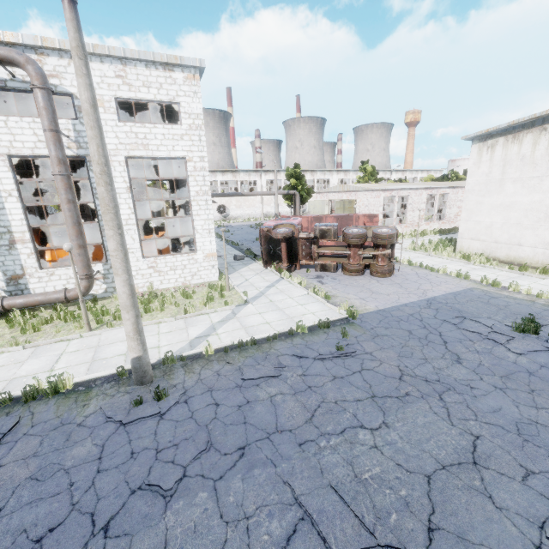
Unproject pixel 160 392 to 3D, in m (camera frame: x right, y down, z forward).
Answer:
(-2.84, 2.94, 6.85)

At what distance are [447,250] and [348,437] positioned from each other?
63.9 feet

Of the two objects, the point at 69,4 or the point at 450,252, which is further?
the point at 450,252

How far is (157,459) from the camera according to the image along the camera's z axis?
5.33m

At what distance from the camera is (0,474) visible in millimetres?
5145

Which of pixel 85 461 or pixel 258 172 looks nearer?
pixel 85 461

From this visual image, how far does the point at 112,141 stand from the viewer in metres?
13.0

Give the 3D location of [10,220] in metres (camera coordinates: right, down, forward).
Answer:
(-11.82, -2.44, 12.30)

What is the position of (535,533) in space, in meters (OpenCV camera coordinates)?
(3.77, 3.75, 3.96)

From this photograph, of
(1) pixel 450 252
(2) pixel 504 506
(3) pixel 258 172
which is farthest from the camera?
(3) pixel 258 172

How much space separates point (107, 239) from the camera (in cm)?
641

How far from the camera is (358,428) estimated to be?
5.84m

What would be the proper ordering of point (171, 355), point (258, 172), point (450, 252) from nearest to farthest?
point (171, 355) < point (450, 252) < point (258, 172)

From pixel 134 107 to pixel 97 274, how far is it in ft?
46.1

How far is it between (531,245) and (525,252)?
50cm

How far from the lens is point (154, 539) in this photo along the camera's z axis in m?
4.07

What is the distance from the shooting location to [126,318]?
22.6ft

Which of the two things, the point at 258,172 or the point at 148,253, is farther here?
the point at 258,172

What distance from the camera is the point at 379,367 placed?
783 cm

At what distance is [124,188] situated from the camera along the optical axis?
539 inches

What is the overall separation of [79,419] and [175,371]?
237 cm

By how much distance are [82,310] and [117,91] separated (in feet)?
33.1

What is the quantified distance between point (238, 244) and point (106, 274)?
14.5m
